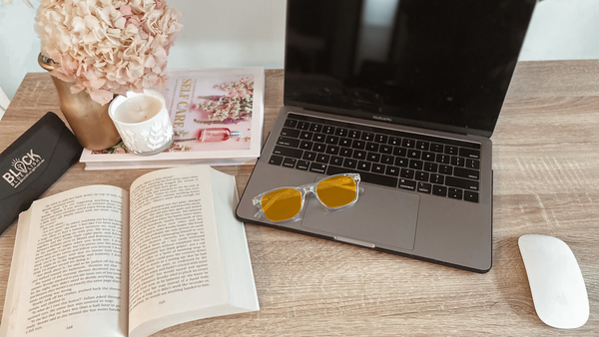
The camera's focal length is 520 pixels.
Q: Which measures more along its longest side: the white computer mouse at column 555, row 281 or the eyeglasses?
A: eyeglasses
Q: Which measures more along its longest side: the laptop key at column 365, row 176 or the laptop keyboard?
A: laptop keyboard
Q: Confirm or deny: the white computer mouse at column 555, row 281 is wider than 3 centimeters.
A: yes
